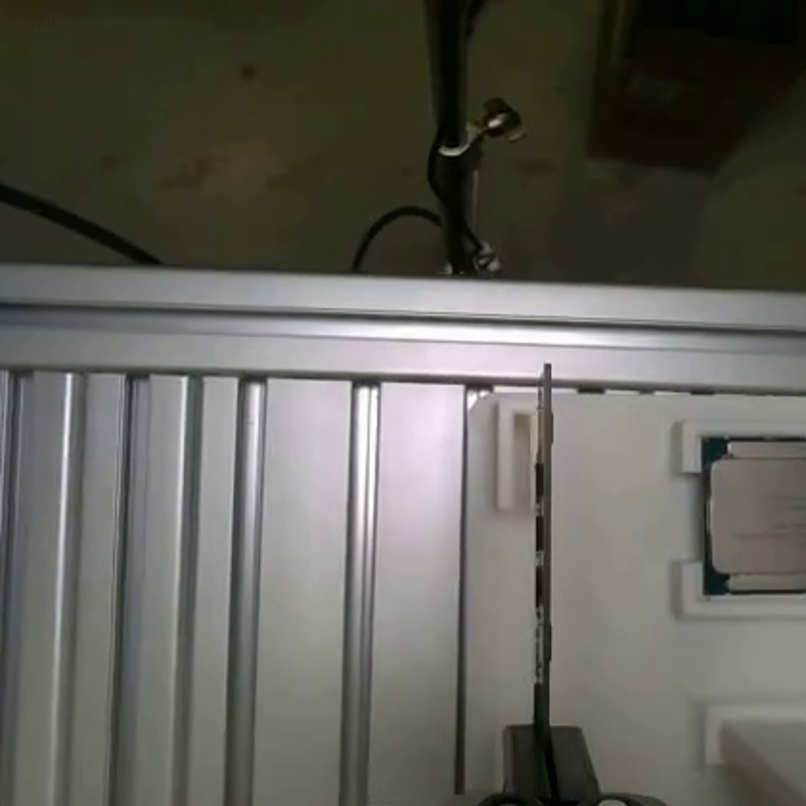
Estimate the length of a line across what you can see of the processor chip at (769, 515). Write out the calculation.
True span ≈ 5.0 cm
Endpoints: (769, 439), (769, 592)
Span in the image = 592 - 439 = 153 px
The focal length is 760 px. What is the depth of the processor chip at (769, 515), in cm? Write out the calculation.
Depth = focal length * true span / span in the image = 760 * 5.0 / 153 = 24.8 cm
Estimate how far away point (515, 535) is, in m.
0.254
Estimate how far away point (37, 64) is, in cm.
111.5
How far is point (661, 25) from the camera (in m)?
0.824
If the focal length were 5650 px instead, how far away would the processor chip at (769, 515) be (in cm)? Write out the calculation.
Depth = focal length * true span / span in the image = 5650 * 5.0 / 153 = 184.6 cm
